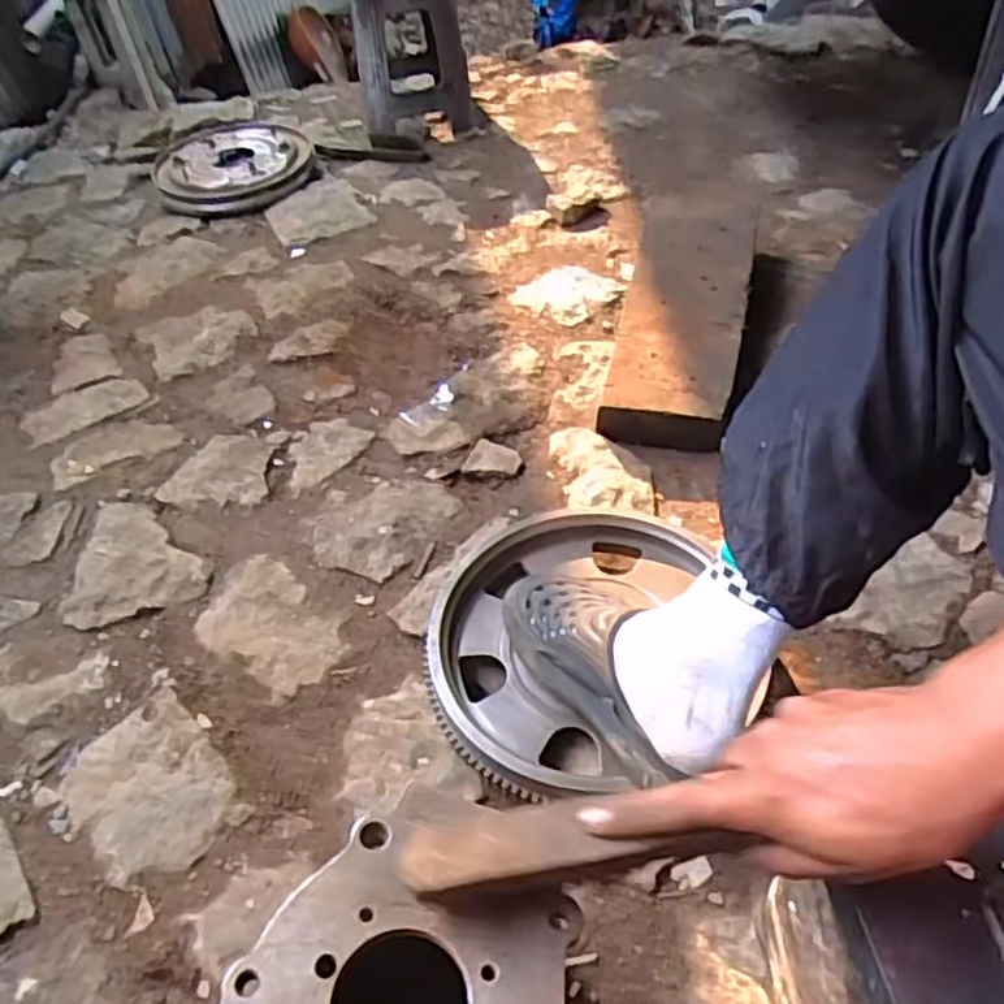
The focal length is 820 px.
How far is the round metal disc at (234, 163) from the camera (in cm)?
161.0
